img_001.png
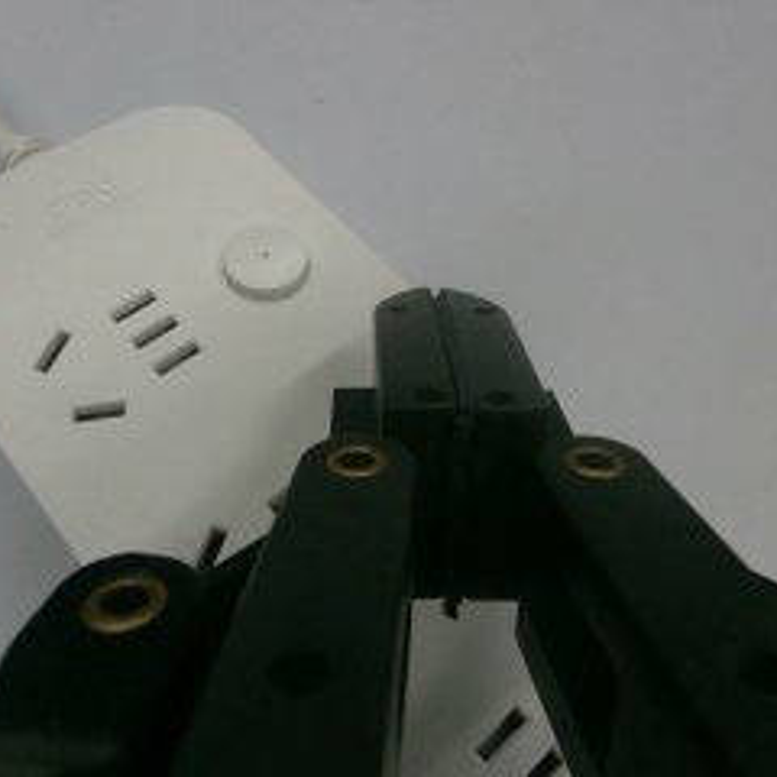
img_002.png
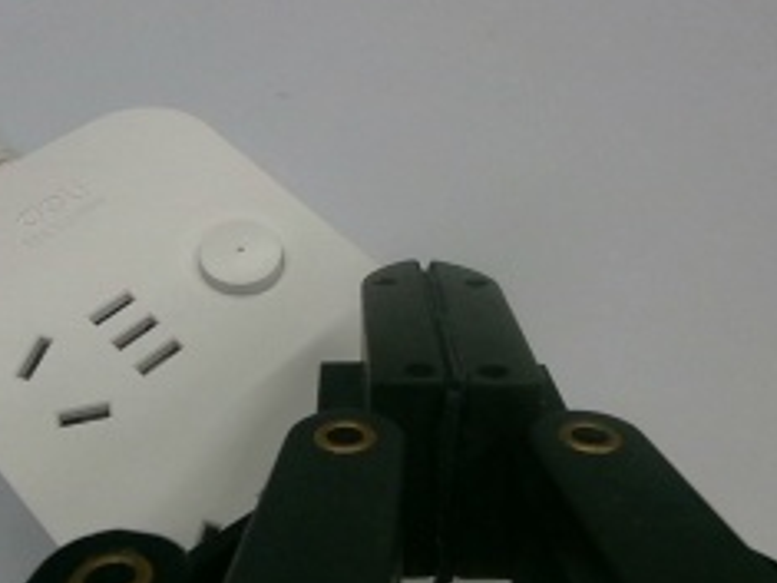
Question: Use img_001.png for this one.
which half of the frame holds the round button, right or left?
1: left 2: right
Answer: 1

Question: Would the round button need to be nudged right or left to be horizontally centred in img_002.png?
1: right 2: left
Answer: 1

